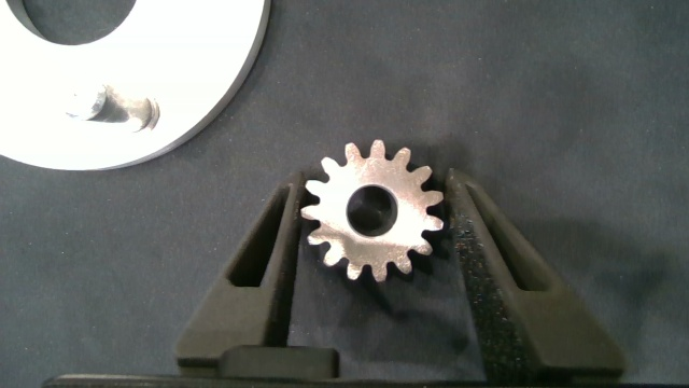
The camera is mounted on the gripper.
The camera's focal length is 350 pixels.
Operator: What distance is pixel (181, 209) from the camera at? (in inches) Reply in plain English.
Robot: Looking through the camera, pixel (181, 209) is about 5.2 inches away.
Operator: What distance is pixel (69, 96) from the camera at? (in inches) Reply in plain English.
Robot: Looking through the camera, pixel (69, 96) is about 3.9 inches away.
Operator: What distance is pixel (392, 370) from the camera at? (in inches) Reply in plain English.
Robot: Looking through the camera, pixel (392, 370) is about 5.2 inches away.
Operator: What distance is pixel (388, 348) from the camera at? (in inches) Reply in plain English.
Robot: Looking through the camera, pixel (388, 348) is about 5.1 inches away.
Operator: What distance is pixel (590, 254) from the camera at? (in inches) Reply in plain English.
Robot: Looking through the camera, pixel (590, 254) is about 5.1 inches away.
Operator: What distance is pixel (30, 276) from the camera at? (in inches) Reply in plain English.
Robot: Looking through the camera, pixel (30, 276) is about 5.3 inches away.
